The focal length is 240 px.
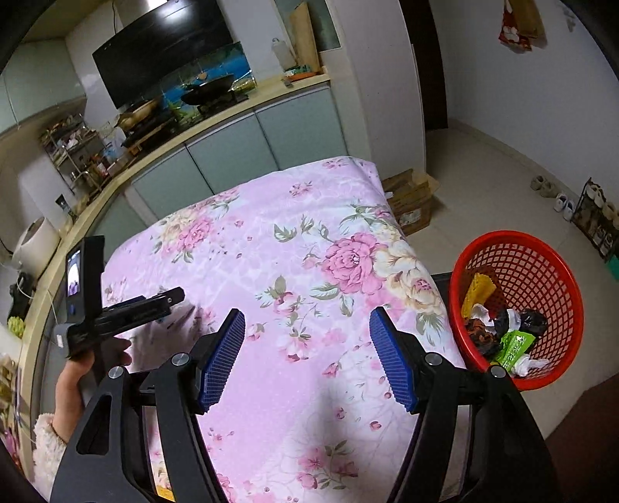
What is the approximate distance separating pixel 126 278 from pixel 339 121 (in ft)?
3.767

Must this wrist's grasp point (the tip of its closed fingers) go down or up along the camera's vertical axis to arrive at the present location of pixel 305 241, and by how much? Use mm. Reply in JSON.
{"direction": "up", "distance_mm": 53}

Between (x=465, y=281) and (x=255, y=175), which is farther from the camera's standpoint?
(x=255, y=175)

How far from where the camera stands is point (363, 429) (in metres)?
0.151

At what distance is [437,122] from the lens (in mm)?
1810

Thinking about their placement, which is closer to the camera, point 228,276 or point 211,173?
point 228,276

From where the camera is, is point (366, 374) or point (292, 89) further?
point (292, 89)

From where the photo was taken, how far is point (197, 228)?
1.362ft

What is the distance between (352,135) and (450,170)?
86.4cm

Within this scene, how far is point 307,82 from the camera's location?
0.908 meters

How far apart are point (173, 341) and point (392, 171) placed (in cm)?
111.9

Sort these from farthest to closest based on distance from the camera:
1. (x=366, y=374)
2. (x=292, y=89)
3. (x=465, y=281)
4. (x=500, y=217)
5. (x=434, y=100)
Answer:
(x=434, y=100), (x=500, y=217), (x=292, y=89), (x=465, y=281), (x=366, y=374)

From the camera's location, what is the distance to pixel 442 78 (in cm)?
148.9

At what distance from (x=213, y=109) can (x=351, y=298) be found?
1310mm

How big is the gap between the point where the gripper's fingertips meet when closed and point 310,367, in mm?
103

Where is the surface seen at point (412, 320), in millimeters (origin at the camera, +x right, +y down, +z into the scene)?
(99, 62, 202)

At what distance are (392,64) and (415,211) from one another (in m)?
0.686

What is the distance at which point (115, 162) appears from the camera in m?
1.018

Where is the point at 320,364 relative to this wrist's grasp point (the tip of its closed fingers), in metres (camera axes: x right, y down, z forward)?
(0.011, 0.066, 0.075)

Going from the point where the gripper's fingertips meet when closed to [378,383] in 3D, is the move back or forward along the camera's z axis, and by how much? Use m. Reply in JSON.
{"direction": "forward", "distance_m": 0.046}

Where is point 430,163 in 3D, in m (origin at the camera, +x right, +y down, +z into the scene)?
(0.904, -0.661, 1.492)

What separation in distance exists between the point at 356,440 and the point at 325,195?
0.333 meters

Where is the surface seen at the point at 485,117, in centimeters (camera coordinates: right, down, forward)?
(154.0, -117.9, 136.3)

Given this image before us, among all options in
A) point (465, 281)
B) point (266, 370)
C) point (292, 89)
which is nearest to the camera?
point (266, 370)

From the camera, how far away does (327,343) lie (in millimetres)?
217

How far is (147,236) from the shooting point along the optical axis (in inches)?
18.13

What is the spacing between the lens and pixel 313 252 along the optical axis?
0.975 ft
